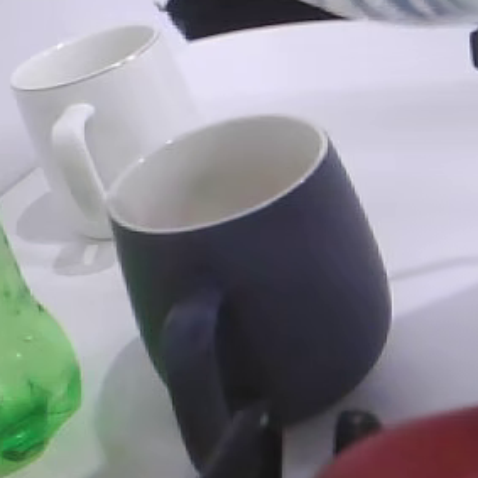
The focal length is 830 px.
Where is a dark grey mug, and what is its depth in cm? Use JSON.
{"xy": [262, 277], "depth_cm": 25.0}
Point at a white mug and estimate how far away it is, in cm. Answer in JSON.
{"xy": [93, 124], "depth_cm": 40.4}
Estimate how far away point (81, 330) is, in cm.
37.1
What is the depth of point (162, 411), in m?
0.308
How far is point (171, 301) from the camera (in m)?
0.254
